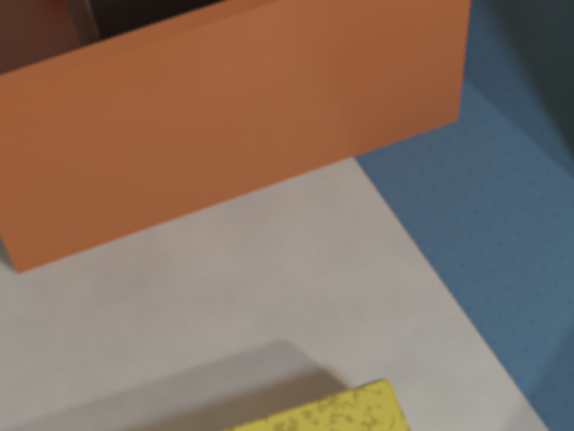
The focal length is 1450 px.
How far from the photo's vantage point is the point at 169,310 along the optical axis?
59.5 cm

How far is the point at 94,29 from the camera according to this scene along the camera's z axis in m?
0.596

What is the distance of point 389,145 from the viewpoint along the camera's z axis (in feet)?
2.065

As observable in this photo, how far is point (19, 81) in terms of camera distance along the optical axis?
50.7 centimetres

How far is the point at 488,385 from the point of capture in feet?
1.877

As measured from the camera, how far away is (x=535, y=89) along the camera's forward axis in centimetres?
64.1

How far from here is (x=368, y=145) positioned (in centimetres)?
62.4
